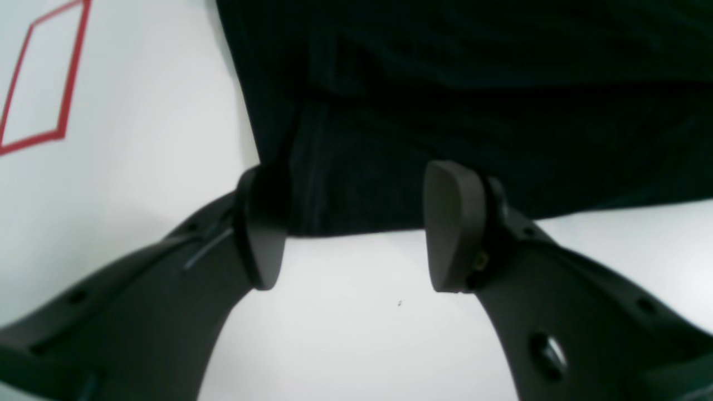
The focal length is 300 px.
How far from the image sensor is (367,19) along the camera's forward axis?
9.43 inches

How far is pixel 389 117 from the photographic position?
21.1 cm

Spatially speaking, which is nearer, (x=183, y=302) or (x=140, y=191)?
(x=183, y=302)

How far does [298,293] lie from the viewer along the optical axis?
185mm

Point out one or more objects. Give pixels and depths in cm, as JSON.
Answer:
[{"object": "red marking", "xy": [34, 84], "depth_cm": 27.7}]

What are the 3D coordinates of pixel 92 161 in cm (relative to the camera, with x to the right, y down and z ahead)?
(-21.7, -3.4, 24.0)

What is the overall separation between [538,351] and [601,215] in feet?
0.474

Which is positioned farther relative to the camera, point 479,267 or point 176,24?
point 176,24

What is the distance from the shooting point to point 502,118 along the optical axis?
0.197 metres

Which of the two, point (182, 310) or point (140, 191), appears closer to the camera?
point (182, 310)

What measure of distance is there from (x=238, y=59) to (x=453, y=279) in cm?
24.6

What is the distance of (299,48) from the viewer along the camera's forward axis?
0.782ft

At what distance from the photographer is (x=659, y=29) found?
0.666 ft

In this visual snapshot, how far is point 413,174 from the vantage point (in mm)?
196

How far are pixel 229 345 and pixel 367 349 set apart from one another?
0.277 ft

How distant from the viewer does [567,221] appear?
17.6 cm

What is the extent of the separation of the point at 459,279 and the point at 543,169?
0.135 meters

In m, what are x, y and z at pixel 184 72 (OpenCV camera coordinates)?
(-0.150, -0.110, 0.253)
